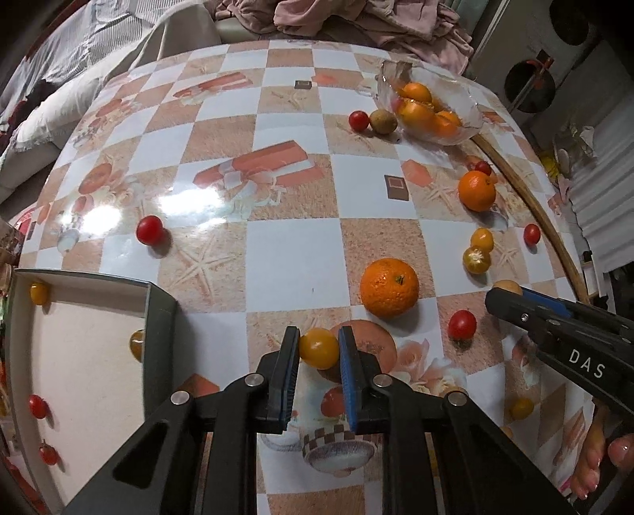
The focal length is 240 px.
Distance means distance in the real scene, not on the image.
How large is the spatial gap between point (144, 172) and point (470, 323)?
0.292 metres

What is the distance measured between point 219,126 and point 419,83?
0.227 m

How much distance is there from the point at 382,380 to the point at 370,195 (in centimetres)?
14.5

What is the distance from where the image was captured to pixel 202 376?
0.129m

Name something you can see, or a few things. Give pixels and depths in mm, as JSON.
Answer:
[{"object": "yellow cherry tomato", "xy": [319, 348], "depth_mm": 107}, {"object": "checked tablecloth", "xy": [285, 253], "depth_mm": 160}, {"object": "red cherry tomato", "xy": [461, 324], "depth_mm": 141}, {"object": "large orange", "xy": [388, 288], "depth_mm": 130}]

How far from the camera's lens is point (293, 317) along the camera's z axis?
148 mm

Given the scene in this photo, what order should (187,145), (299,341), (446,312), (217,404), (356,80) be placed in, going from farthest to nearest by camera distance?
(356,80)
(187,145)
(446,312)
(299,341)
(217,404)

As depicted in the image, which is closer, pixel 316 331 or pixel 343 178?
pixel 316 331

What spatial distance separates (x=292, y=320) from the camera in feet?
0.482

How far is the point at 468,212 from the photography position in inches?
7.60

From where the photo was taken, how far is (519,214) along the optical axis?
207 millimetres

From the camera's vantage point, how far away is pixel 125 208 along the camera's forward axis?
0.155 m

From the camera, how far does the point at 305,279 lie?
15.6cm

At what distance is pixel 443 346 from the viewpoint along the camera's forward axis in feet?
0.498

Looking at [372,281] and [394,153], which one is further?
[394,153]

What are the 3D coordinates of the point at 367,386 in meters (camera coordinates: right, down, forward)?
(0.016, 0.039, 0.074)

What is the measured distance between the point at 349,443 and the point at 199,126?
11.56 inches

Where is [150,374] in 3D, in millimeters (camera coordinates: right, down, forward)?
(-89, 55, 97)
